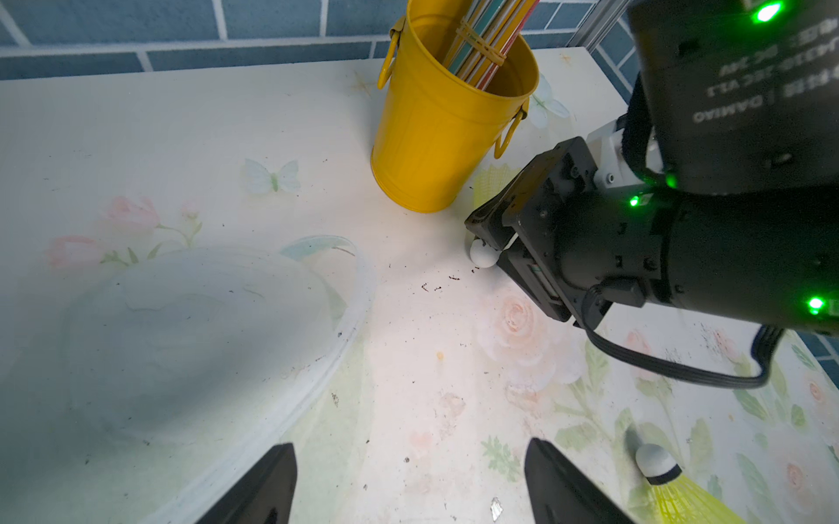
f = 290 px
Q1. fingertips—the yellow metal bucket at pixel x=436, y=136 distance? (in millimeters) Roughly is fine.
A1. 179mm

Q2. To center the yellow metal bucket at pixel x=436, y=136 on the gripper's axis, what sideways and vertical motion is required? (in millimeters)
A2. 18mm to the right, 79mm up

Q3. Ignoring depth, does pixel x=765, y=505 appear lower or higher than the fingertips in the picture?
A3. lower

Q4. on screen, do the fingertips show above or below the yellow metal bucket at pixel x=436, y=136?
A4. below

